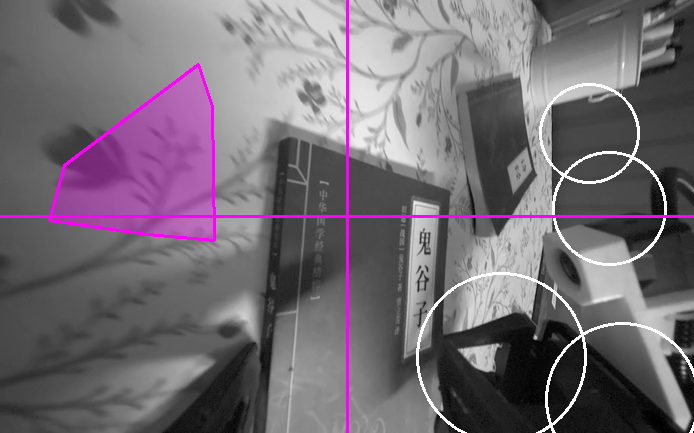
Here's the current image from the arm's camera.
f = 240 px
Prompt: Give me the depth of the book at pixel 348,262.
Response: 11.2 centimetres

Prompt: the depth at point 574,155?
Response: 53.7 centimetres

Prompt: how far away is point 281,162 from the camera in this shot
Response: 9.7 centimetres

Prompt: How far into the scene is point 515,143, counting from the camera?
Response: 30.2 centimetres

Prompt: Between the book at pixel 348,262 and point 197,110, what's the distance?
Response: 8.0 centimetres

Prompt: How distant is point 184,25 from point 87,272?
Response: 7.5 centimetres

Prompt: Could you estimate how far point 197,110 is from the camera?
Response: 8.1 centimetres

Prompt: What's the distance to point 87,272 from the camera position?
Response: 6.5 centimetres

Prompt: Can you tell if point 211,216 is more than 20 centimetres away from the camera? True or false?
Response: false

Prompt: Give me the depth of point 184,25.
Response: 7.8 centimetres

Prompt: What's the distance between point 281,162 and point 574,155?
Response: 69.5 centimetres

